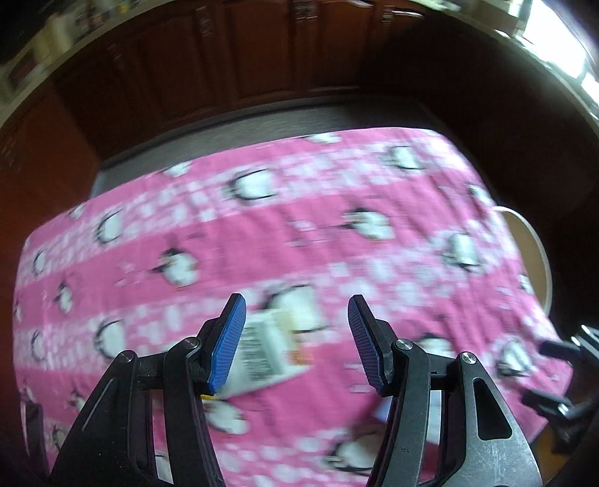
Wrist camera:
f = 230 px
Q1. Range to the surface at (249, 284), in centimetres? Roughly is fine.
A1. 20

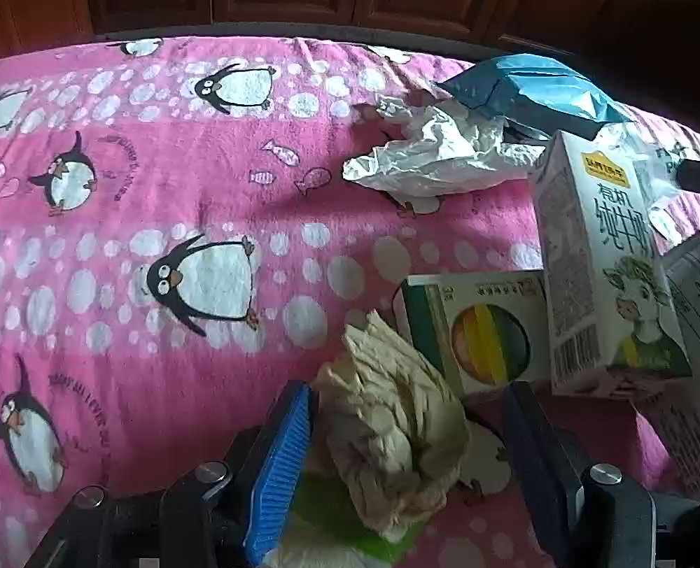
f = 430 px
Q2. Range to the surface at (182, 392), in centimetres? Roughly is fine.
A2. 16

